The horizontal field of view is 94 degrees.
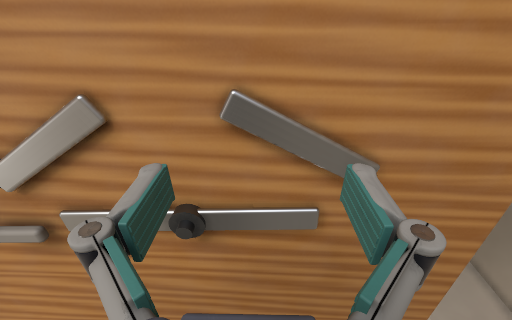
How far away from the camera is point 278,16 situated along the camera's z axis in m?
0.15

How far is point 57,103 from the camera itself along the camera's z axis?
187mm

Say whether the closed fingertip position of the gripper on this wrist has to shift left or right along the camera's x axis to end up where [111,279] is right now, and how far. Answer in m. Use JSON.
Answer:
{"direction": "left", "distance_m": 0.045}

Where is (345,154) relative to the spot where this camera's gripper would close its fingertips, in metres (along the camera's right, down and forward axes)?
(0.072, -0.016, 0.059)

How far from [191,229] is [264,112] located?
13.1 centimetres

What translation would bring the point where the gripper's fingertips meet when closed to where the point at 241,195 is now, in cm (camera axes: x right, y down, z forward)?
(-1.4, 2.2, 9.5)

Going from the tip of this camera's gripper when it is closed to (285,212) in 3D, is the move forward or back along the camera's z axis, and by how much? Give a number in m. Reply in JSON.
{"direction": "forward", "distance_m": 0.095}

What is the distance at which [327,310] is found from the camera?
0.34 meters

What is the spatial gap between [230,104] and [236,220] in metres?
0.12

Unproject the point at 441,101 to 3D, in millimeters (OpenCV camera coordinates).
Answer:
(137, -43, 179)

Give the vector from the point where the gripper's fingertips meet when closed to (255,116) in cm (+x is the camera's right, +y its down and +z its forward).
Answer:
(-0.1, -4.4, 4.4)

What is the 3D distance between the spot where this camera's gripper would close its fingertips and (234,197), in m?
0.10

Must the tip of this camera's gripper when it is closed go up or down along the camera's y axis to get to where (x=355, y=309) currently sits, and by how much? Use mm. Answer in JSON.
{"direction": "down", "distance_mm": 33}

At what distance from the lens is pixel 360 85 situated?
0.17 metres

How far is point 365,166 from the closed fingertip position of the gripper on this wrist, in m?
0.06

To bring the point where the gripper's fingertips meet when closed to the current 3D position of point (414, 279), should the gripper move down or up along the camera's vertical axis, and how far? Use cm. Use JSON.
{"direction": "down", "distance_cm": 2.8}

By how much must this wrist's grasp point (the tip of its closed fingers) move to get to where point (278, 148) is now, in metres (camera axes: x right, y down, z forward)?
(0.019, -0.022, 0.067)

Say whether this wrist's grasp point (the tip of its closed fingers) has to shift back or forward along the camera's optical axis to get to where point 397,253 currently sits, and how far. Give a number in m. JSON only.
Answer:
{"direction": "back", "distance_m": 0.055}

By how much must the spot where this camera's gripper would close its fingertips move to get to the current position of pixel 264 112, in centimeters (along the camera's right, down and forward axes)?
(0.6, -4.7, 4.2)

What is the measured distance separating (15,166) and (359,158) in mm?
294
